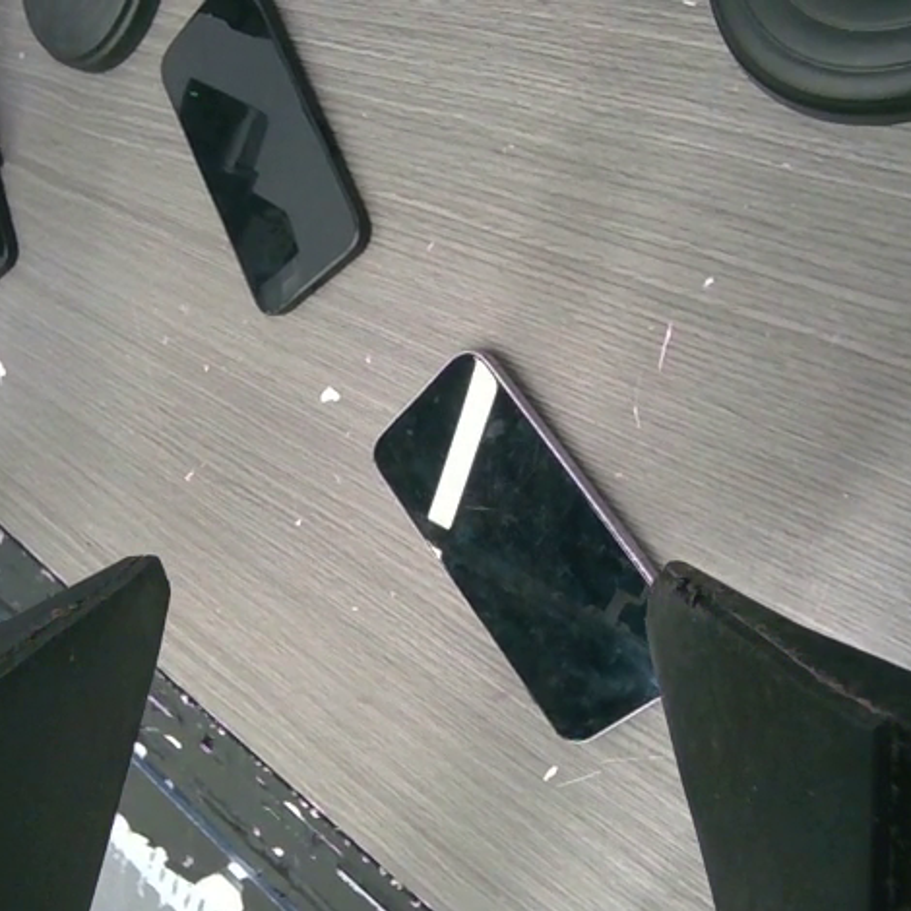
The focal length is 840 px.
1. To tap the phone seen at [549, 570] on the edge nearest to the gripper, which edge should the gripper aim for, left or right as seen by the camera?
Left.
2. To get closer to the phone, which way should the gripper slide sideways in the camera's view, left or right?
Right.
